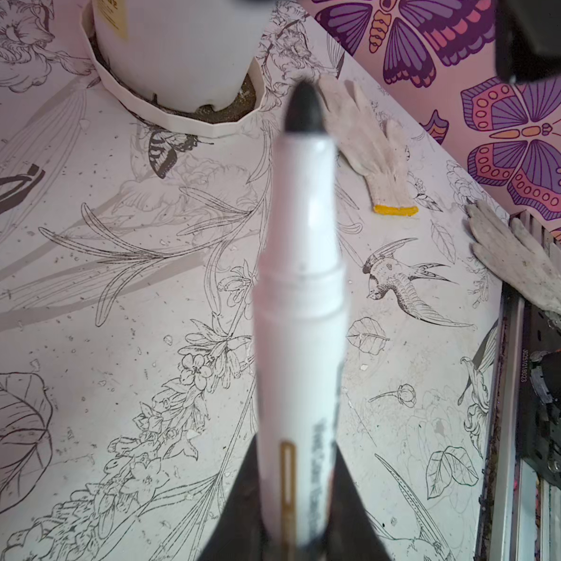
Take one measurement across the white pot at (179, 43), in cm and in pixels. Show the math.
True size ≈ 12.5 cm
Edges: (101, 52), (254, 52)
Size in pixels = 254 - 101 = 153 px
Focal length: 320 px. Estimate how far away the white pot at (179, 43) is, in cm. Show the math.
Distance = focal length * true size / size in pixels = 320 * 12.5 / 153 = 26.1 cm
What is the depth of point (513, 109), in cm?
48.5
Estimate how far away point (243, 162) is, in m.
0.309
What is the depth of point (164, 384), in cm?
20.4
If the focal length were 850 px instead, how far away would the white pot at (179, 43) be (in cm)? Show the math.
Distance = focal length * true size / size in pixels = 850 * 12.5 / 153 = 69.4 cm
